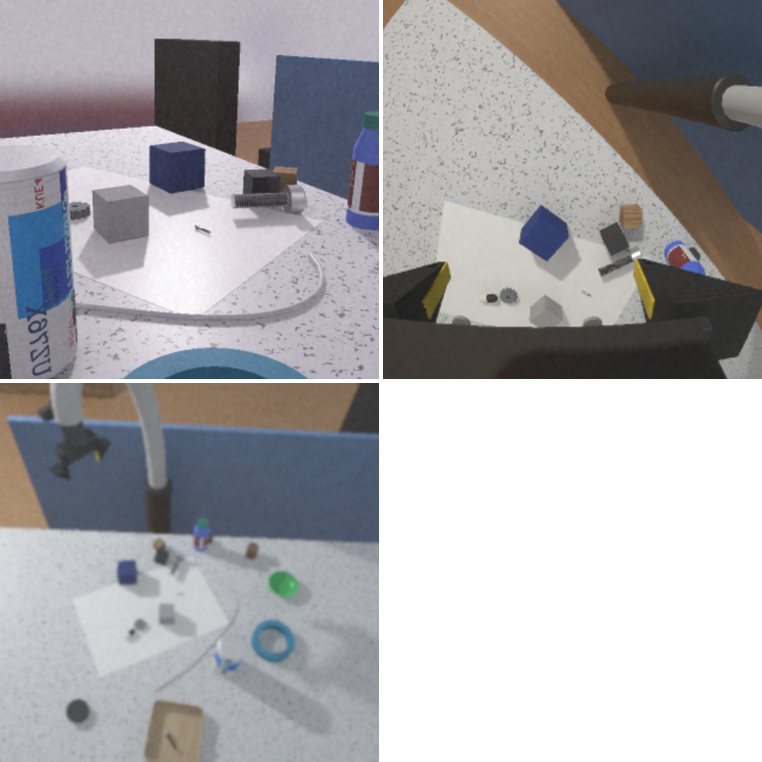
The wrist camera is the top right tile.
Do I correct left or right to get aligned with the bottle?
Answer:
right
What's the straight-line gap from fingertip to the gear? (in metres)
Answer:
around 0.410 m
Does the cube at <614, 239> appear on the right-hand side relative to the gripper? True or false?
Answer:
true
